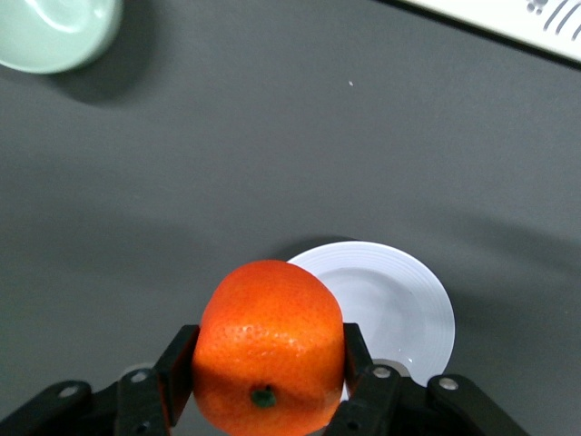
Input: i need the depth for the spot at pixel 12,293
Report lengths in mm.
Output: From where the picture was taken, the spot at pixel 12,293 is about 383 mm away.
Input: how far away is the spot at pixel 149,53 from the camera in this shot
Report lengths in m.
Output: Along the camera's viewing axis, the spot at pixel 149,53 is 0.321 m out.
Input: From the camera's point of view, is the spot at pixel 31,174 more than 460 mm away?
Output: no
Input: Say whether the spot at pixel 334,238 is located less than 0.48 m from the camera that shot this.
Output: yes
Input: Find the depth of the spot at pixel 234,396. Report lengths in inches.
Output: The camera is separated from the spot at pixel 234,396 by 5.0 in.
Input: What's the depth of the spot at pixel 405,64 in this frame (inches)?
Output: The spot at pixel 405,64 is at a depth of 13.1 in.
